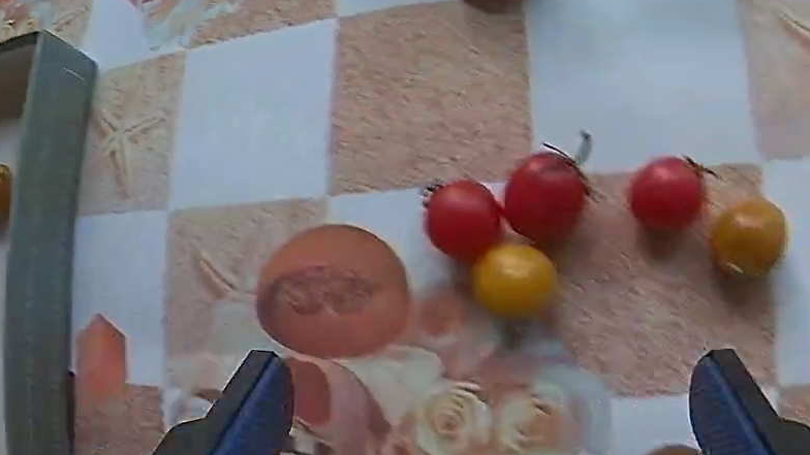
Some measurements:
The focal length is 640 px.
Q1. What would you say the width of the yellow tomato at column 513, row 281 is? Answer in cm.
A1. 2 centimeters

